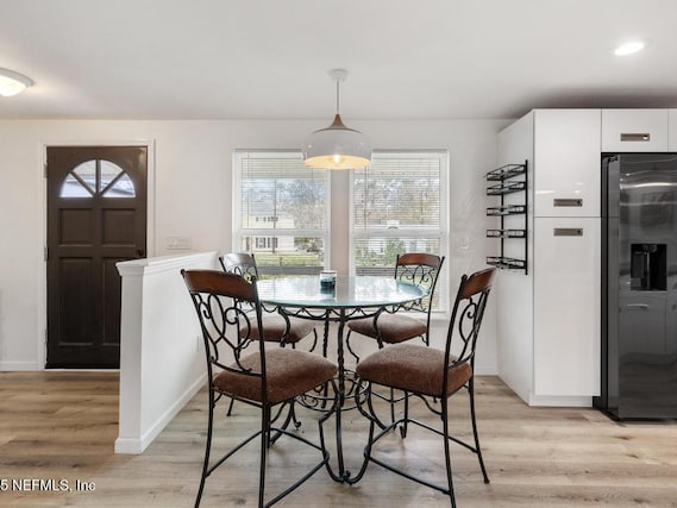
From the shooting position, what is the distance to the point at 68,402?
272 centimetres

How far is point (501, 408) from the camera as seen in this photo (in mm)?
2635

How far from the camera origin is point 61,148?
3.34 m

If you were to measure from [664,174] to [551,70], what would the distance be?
3.27 feet

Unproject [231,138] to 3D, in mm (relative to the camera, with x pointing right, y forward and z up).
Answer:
(-953, 3335, 1028)

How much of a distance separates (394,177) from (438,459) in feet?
7.30

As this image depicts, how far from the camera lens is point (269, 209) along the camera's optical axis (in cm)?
337

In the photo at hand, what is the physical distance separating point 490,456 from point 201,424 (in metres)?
1.76

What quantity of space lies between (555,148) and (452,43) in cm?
115

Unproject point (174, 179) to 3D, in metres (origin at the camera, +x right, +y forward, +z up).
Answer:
(-1.46, 3.34, 0.67)

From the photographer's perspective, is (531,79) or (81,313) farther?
(81,313)

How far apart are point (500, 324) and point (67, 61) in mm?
3626

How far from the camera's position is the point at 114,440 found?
2.20 m

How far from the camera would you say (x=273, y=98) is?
280 cm

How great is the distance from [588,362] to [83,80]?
397 cm

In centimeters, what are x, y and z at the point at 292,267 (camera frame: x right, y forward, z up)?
(-42, 339, -12)

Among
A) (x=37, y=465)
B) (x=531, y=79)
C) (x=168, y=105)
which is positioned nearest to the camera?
(x=37, y=465)

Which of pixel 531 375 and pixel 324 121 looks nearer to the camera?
pixel 531 375

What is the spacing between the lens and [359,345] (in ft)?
10.7

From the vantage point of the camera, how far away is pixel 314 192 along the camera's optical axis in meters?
3.35

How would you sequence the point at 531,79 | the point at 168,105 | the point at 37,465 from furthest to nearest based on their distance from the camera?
the point at 168,105, the point at 531,79, the point at 37,465

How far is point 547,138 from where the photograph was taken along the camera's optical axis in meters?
2.61
